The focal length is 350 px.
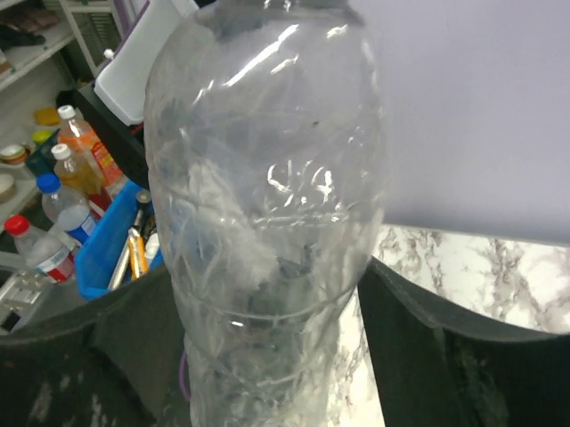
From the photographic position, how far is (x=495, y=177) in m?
0.651

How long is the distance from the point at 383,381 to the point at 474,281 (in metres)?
0.647

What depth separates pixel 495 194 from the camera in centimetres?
67.8

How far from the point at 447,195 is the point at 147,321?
2.333 ft

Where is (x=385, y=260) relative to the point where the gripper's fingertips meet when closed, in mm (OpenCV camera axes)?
(201, 69, 549)

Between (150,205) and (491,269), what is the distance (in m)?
0.686

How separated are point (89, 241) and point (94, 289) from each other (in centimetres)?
8.6

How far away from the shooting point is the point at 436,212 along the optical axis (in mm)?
743

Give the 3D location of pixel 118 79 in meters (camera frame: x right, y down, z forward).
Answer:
(-0.158, -0.128, 0.323)

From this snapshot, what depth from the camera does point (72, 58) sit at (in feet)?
8.050

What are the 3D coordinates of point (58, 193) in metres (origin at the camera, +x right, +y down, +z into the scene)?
(-0.383, -0.038, 0.576)

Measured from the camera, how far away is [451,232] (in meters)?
0.734

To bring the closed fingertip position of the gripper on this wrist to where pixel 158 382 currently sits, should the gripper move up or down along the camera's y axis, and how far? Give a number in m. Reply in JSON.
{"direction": "down", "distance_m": 0.030}

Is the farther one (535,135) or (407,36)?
(535,135)

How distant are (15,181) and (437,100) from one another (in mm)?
2353

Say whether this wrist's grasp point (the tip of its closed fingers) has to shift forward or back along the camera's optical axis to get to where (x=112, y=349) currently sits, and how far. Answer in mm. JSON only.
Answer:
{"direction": "back", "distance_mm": 71}

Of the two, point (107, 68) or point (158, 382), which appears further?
point (107, 68)

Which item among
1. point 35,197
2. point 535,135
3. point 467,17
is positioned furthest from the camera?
point 35,197

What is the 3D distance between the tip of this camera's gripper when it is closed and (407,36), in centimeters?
49.1

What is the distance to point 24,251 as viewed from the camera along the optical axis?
617mm

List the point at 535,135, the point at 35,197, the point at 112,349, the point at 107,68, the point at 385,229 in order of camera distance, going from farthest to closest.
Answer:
the point at 35,197
the point at 385,229
the point at 535,135
the point at 107,68
the point at 112,349

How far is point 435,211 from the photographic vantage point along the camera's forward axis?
74.2 centimetres

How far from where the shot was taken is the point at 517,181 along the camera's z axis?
0.648 m

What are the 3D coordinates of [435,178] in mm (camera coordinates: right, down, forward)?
(288, -74, 680)

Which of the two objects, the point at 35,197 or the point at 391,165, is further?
the point at 35,197

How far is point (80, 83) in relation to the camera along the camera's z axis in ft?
8.340

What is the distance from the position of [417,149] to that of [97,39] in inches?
96.15
